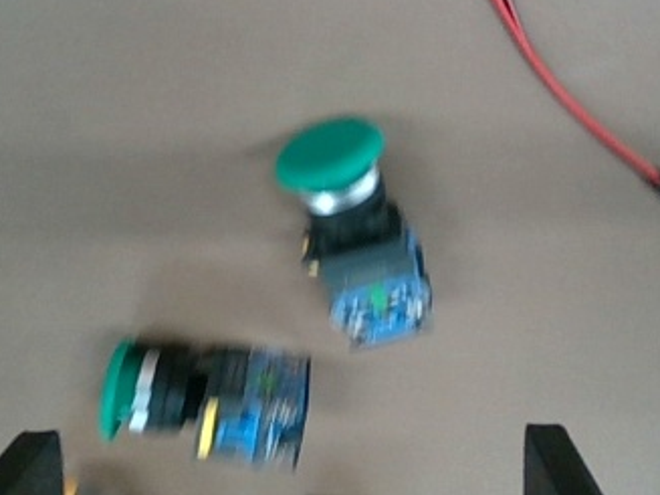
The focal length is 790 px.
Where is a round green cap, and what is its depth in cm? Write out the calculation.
Pixel: (330, 154)
Edge pixels: (279, 154), (380, 154)
Apparent size = 380 - 279 = 101 px
Physical size: about 3.6 cm
Distance from the camera = focal length * physical size / apparent size = 790 * 3.6 / 101 = 28.2 cm
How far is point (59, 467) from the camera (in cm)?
14.8
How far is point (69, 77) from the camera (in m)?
0.273
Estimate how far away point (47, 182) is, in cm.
28.9
